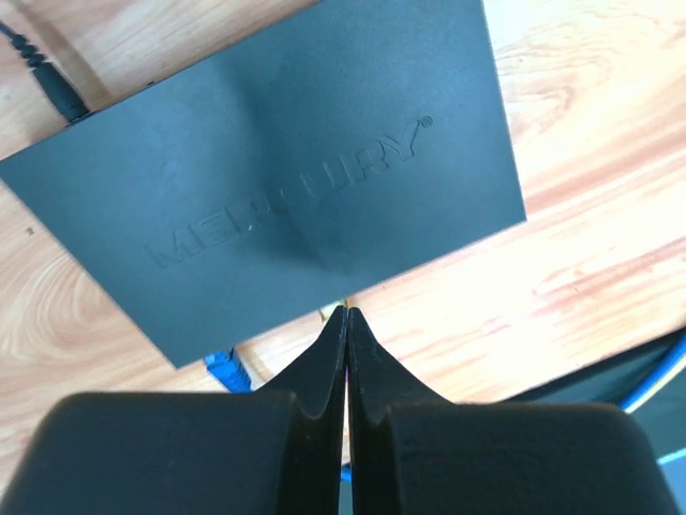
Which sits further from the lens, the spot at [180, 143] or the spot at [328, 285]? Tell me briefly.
The spot at [328, 285] is deeper.
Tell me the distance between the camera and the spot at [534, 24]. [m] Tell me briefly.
0.15 metres or so.
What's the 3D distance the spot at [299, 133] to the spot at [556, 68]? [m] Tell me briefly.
Looks like 0.10 metres.
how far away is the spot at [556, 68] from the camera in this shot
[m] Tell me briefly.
Close to 0.16 metres.
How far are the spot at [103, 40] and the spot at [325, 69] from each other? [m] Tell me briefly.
Roughly 0.08 metres.
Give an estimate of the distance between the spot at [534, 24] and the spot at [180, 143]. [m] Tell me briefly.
approx 0.13 metres
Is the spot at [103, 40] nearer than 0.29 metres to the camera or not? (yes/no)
Yes.
